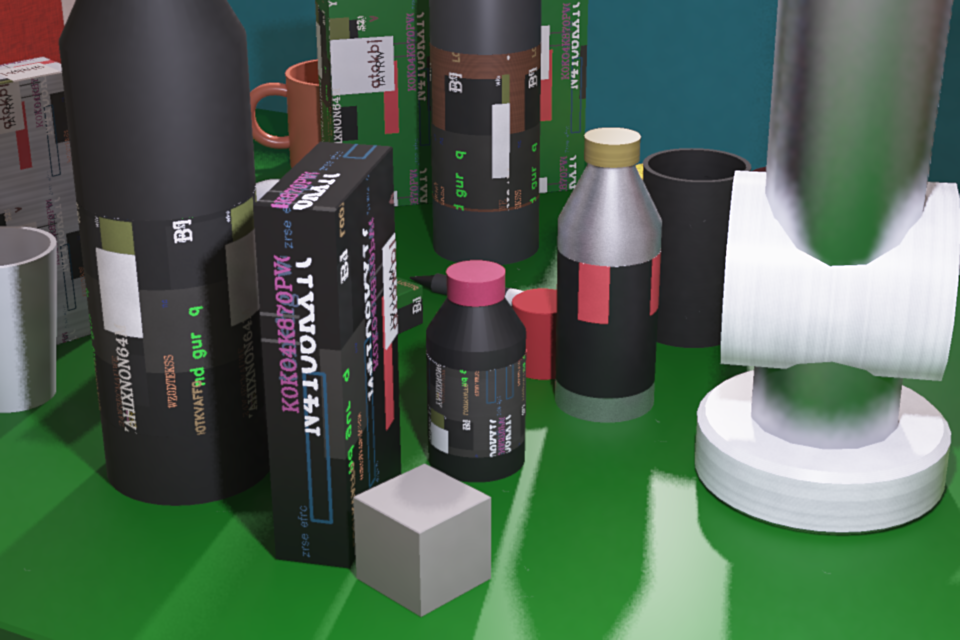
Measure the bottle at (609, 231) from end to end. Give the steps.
Actual size ~ 16.4 cm
Endpoints: (602, 421), (613, 128)
Size in the image = sqrt((613 - 602)**2 + (421 - 128)**2) = 293 px
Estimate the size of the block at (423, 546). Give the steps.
Actual size ~ 7.1 cm
Endpoints: (420, 466), (426, 613)
Size in the image = sqrt((426 - 420)**2 + (613 - 466)**2) = 147 px
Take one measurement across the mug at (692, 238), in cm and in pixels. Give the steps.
Actual size ~ 12.6 cm
Endpoints: (685, 347), (698, 148)
Size in the image = sqrt((698 - 685)**2 + (347 - 148)**2) = 199 px
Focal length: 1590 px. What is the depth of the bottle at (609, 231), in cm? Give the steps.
Depth = focal length * actual size / size in the image = 1590 * 16.4 / 293 = 89.0 cm
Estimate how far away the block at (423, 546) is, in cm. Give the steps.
Depth = focal length * actual size / size in the image = 1590 * 7.1 / 147 = 76.8 cm
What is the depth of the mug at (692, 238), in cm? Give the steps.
Depth = focal length * actual size / size in the image = 1590 * 12.6 / 199 = 100.7 cm
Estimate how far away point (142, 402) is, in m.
0.79
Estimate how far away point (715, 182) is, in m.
0.94
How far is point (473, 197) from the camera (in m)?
1.09
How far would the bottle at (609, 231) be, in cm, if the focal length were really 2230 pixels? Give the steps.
Depth = focal length * actual size / size in the image = 2230 * 16.4 / 293 = 124.8 cm
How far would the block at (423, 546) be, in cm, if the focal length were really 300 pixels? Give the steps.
Depth = focal length * actual size / size in the image = 300 * 7.1 / 147 = 14.5 cm
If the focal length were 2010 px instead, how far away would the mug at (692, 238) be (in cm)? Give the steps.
Depth = focal length * actual size / size in the image = 2010 * 12.6 / 199 = 127.3 cm
